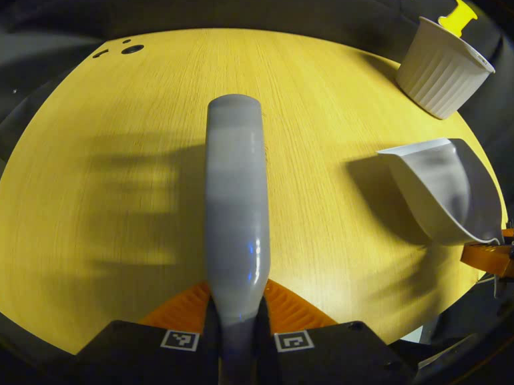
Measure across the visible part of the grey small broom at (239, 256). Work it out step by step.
Physical size ≈ 3.4 cm
Endpoints: (204, 256), (270, 256)
Apparent size = 270 - 204 = 66 px
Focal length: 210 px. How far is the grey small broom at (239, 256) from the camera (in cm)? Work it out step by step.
Depth = focal length * physical size / apparent size = 210 * 3.4 / 66 = 10.8 cm
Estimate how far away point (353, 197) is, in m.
0.202
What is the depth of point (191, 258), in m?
0.164
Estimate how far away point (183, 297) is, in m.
0.105
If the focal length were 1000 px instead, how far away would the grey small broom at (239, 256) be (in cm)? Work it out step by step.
Depth = focal length * physical size / apparent size = 1000 * 3.4 / 66 = 51.5 cm
